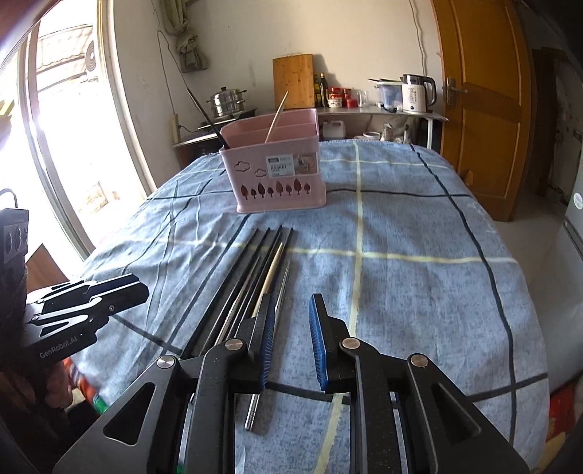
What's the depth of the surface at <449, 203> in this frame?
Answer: about 11.4 inches
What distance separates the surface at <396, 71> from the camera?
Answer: about 43.2 inches
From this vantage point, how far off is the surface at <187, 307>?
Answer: about 8.9 inches
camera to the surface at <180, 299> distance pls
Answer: about 9.2 inches
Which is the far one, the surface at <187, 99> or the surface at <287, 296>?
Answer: the surface at <187, 99>
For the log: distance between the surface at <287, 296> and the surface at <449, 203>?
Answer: about 11.5 inches
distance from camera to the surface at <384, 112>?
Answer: about 39.9 inches
